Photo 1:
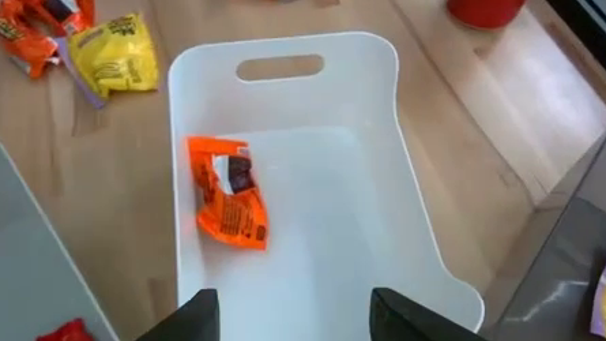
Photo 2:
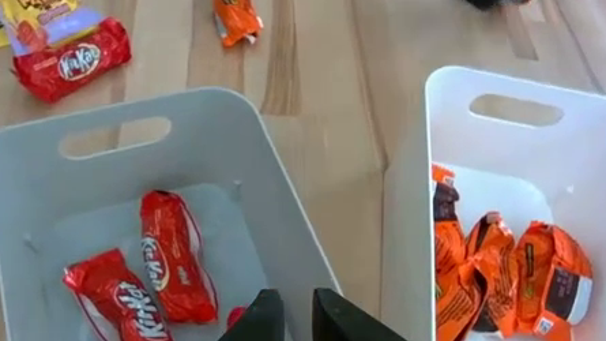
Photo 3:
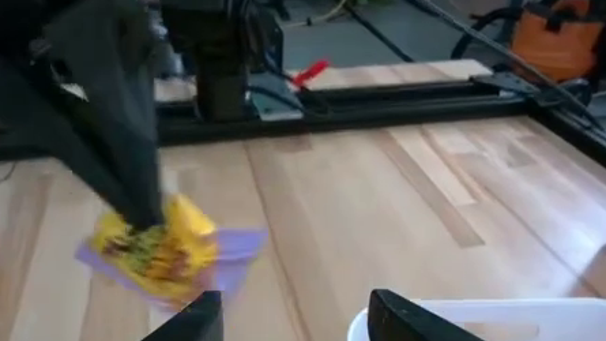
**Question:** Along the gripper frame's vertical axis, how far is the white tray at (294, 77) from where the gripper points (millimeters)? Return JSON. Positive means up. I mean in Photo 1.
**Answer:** {"up_mm": 51}

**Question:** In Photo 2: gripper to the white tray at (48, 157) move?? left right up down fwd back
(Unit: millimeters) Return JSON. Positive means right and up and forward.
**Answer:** {"right_mm": -120, "up_mm": 15, "forward_mm": 126}

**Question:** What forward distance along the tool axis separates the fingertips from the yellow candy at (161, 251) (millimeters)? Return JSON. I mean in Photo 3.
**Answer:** {"result_mm": 77}

